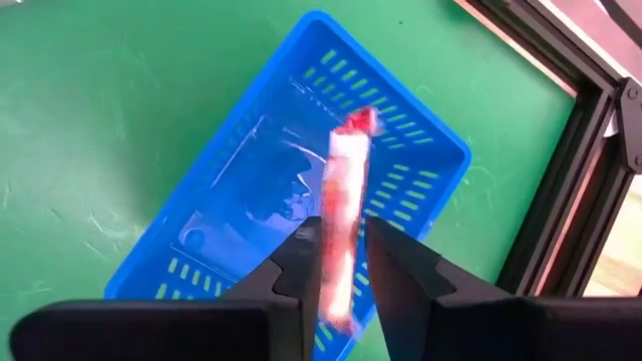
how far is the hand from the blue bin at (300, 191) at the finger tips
4.2 inches
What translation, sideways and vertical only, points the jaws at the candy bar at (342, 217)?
left: 0.1 inches; up: 0.4 inches
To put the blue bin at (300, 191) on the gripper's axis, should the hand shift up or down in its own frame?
down
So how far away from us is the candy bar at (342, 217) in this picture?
3.9 inches
